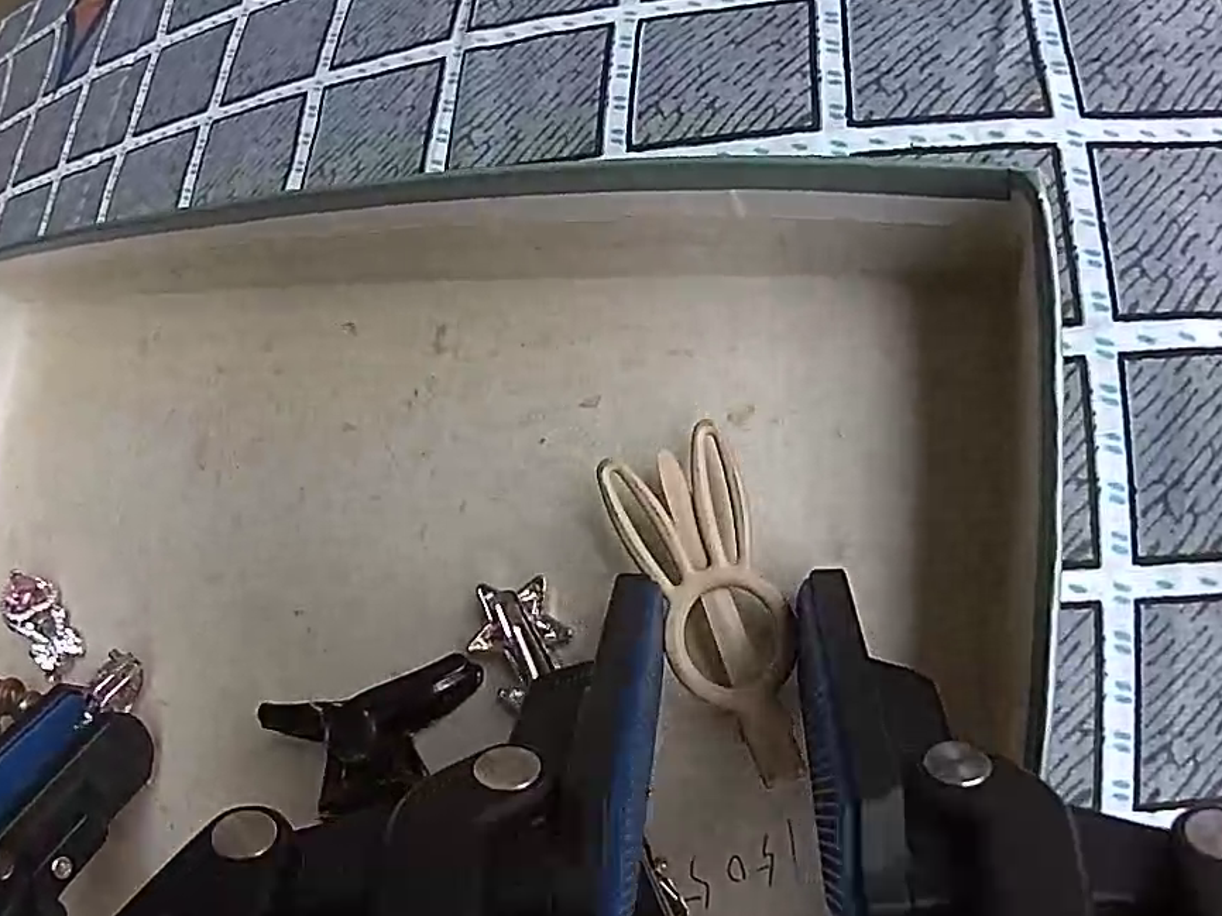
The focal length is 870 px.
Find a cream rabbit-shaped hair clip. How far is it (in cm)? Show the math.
Pixel: (687, 532)
Edge pixels: (657, 457), (790, 780)
Span in pixels = sqrt((790 - 657)**2 + (780 - 457)**2) = 349 px
Actual span ~ 5.6 cm
Distance from the camera = focal length * actual span / span in pixels = 870 * 5.6 / 349 = 14.0 cm
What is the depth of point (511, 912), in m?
0.06
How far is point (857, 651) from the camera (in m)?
0.10
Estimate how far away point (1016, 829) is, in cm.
6.4
